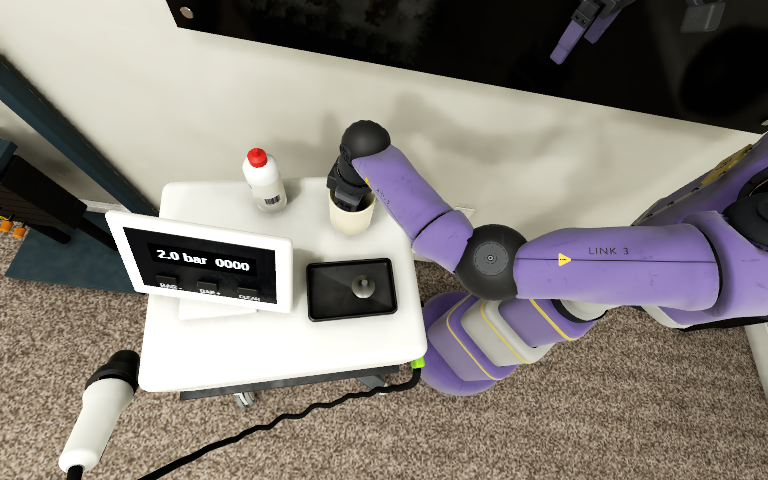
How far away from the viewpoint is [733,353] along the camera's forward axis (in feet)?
5.830

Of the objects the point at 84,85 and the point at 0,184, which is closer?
the point at 84,85

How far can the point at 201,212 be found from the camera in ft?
2.074

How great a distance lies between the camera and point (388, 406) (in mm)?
1478

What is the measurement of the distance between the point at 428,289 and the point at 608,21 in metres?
1.355

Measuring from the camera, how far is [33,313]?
144.3cm

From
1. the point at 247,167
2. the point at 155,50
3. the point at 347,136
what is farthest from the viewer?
the point at 155,50

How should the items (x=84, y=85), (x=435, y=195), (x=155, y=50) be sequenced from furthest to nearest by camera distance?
(x=84, y=85) → (x=155, y=50) → (x=435, y=195)

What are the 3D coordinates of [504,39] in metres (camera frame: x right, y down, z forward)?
(0.219, -0.365, 0.634)

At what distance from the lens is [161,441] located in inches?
52.40

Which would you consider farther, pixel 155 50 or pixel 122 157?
pixel 122 157

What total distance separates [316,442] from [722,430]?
1856mm

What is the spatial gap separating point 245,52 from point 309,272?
1.675 feet

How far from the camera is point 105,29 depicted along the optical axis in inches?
28.90

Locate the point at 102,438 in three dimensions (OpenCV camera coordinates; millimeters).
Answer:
(-379, 267, 470)

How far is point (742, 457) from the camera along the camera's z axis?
5.195ft

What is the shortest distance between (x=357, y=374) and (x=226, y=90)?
0.741 meters

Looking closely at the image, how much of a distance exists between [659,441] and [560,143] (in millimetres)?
1538

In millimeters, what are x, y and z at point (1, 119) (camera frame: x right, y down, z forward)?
(-1159, -365, 1057)

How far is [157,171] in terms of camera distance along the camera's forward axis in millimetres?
1245

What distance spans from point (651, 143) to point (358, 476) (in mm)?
1485

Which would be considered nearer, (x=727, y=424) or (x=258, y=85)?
(x=258, y=85)

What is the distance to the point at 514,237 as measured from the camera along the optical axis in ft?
1.160
